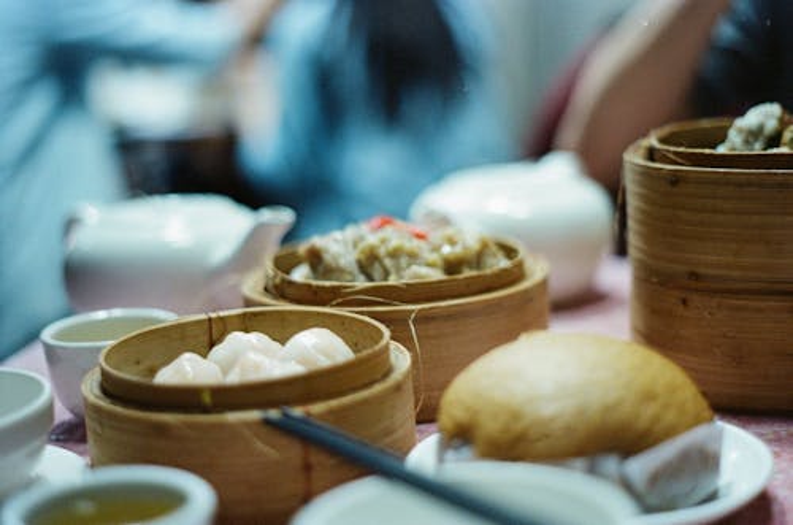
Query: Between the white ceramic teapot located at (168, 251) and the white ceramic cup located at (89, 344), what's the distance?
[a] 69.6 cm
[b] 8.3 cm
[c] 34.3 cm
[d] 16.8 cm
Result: [d]
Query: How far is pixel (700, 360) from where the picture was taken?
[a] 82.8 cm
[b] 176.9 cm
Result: [a]
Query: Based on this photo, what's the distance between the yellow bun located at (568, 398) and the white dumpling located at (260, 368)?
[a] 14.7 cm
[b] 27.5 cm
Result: [a]
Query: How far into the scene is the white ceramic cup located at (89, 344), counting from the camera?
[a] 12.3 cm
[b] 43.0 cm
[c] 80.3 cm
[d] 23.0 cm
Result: [c]
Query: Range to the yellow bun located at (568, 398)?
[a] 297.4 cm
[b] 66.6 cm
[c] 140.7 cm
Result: [b]
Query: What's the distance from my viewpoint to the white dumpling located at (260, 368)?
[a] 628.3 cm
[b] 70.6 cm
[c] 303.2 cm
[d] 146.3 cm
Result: [b]
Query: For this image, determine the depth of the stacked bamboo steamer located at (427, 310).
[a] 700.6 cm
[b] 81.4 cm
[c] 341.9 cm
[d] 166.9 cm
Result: [b]
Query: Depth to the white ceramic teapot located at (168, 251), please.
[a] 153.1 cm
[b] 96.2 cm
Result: [b]
